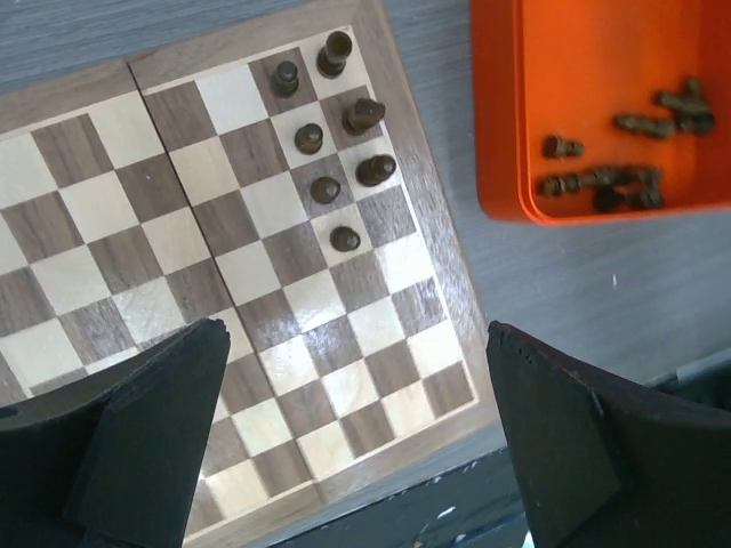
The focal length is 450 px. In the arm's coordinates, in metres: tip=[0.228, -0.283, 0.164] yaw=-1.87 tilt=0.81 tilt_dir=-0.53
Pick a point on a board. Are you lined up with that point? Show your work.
Board: pixel (166, 214)
Where the gripper would land if lowered straight down: (309, 287)
Error right in the picture ≈ -0.078 m
Error up in the picture ≈ 0.042 m
Picture right, in the arm's axes = (cos(yaw), sin(yaw)) = (cos(-1.87), sin(-1.87)) = (-0.295, -0.956)
Picture up, in the arm's axes = (-sin(yaw), cos(yaw)) = (0.956, -0.295)
Move = error right · picture right + error up · picture up = -0.078 · (-0.295, -0.956) + 0.042 · (0.956, -0.295) = (0.063, 0.062) m
Target = tip + move = (0.228, -0.283) + (0.063, 0.062) = (0.291, -0.221) m
Distance to move = √(0.063² + 0.062²) = 0.088 m
Lined up (within 0.02 m)? 0.088 ≥ 0.02, so no
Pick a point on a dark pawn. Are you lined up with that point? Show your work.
Dark pawn: pixel (374, 170)
Where the gripper would land if lowered straight down: (309, 287)
Error right in the picture ≈ 0.029 m
Error up in the picture ≈ 0.064 m
Picture right, in the arm's axes = (cos(yaw), sin(yaw)) = (cos(-1.87), sin(-1.87)) = (-0.295, -0.956)
Picture up, in the arm's axes = (-sin(yaw), cos(yaw)) = (0.956, -0.295)
Move = error right · picture right + error up · picture up = 0.029 · (-0.295, -0.956) + 0.064 · (0.956, -0.295) = (0.053, -0.047) m
Target = tip + move = (0.228, -0.283) + (0.053, -0.047) = (0.281, -0.330) m
Distance to move = √(0.053² + (-0.047)²) = 0.071 m
Lined up (within 0.02 m)? 0.071 ≥ 0.02, so no
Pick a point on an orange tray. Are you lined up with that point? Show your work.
Orange tray: pixel (562, 65)
Where the gripper would land if lowered straight down: (309, 287)
Error right in the picture ≈ 0.178 m
Error up in the picture ≈ 0.149 m
Picture right, in the arm's axes = (cos(yaw), sin(yaw)) = (cos(-1.87), sin(-1.87)) = (-0.295, -0.956)
Picture up, in the arm's axes = (-sin(yaw), cos(yaw)) = (0.956, -0.295)
Move = error right · picture right + error up · picture up = 0.178 · (-0.295, -0.956) + 0.149 · (0.956, -0.295) = (0.090, -0.214) m
Target = tip + move = (0.228, -0.283) + (0.090, -0.214) = (0.318, -0.497) m
Distance to move = √(0.090² + (-0.214)²) = 0.232 m
Lined up (within 0.02 m)? 0.232 ≥ 0.02, so no
